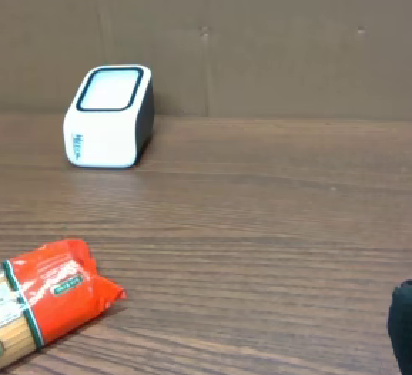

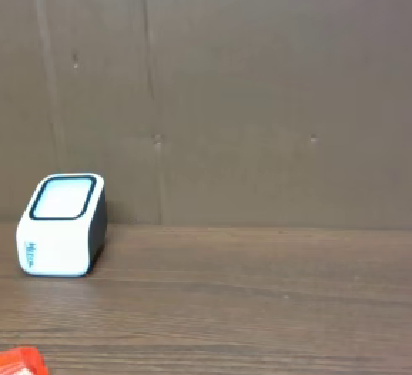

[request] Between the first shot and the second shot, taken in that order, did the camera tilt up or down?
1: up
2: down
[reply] 1: up
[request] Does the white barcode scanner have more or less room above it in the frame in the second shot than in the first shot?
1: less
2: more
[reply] 2: more
